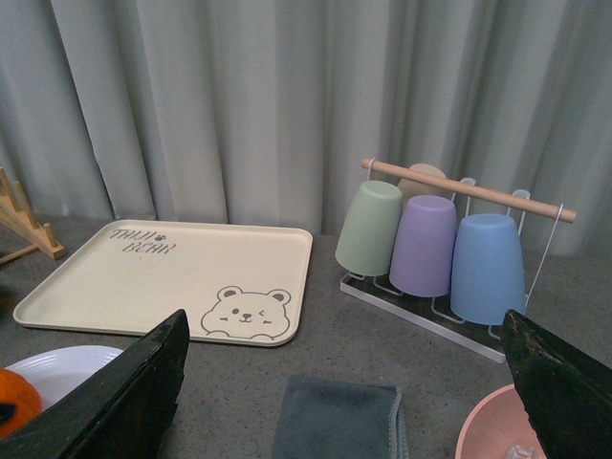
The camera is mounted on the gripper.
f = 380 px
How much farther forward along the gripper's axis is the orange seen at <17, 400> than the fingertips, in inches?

About 5 in, forward only.

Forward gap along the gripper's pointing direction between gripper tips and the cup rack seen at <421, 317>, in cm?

Looks like 29 cm.

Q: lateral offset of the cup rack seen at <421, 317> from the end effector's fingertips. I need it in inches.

Approximately 5 in right.

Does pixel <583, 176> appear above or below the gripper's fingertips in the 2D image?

Pixel <583, 176> appears above the gripper's fingertips in the 2D image.

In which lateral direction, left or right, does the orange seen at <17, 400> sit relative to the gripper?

Should be left.

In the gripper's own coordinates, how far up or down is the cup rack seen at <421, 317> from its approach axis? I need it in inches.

Move the gripper 11 in down.

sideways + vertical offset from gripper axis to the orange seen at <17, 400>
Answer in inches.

Move the gripper 10 in left and 9 in down.

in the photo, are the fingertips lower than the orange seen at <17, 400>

No.

